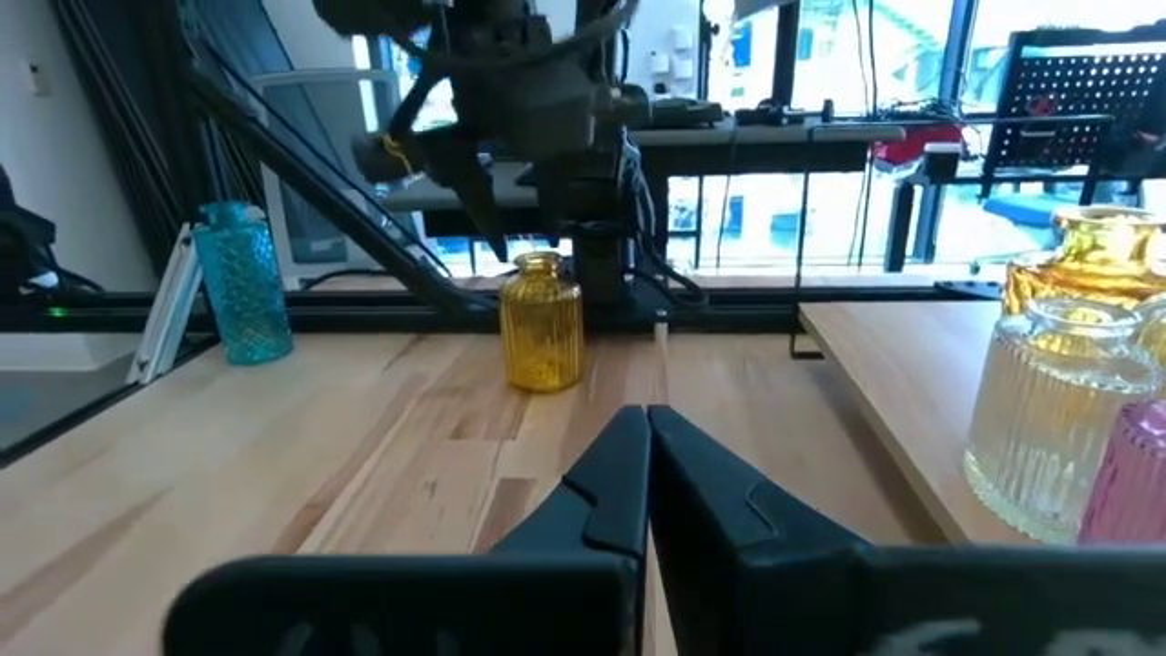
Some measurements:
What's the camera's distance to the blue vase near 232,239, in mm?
482 mm
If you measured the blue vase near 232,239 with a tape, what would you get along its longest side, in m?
0.137 m
